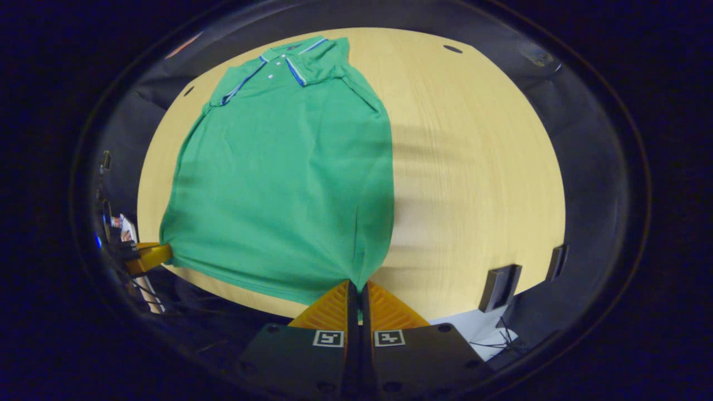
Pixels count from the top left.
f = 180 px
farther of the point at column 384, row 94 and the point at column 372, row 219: The point at column 384, row 94.
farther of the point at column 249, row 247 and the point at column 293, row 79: The point at column 293, row 79.
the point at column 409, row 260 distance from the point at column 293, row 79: 13.2 inches.
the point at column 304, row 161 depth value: 7.4 inches.
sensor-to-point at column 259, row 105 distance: 8.0 inches.
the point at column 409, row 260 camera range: 7.2 inches.
